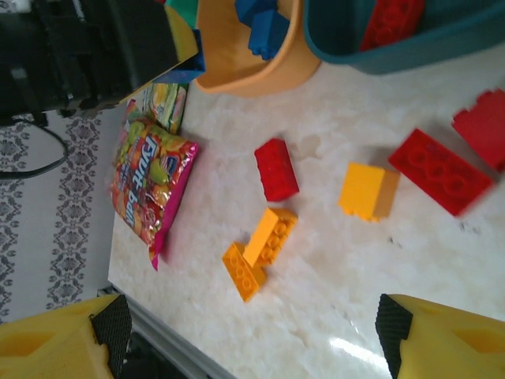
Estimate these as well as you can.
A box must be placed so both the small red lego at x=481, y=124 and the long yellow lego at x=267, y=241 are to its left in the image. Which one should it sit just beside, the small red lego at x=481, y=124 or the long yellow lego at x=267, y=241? The small red lego.
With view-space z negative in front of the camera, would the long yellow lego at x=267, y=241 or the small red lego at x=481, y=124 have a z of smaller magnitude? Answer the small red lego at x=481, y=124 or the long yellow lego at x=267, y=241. The small red lego.
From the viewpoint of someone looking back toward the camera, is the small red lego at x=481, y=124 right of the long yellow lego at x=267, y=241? No.
